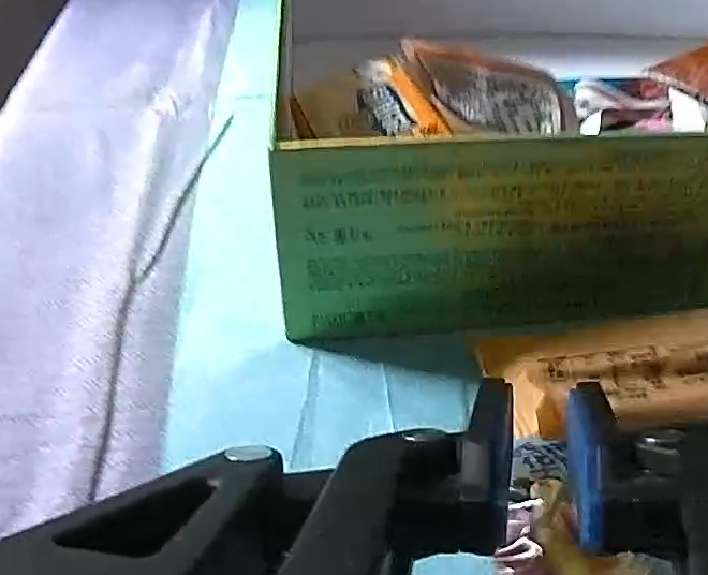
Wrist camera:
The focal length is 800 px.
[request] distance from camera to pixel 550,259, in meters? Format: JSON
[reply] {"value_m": 0.230}
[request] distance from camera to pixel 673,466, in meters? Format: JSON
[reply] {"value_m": 0.096}
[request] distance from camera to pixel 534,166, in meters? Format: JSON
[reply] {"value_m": 0.207}
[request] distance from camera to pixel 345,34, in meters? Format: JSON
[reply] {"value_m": 0.392}
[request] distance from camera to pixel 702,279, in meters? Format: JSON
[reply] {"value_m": 0.241}
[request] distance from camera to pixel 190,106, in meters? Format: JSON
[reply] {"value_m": 0.349}
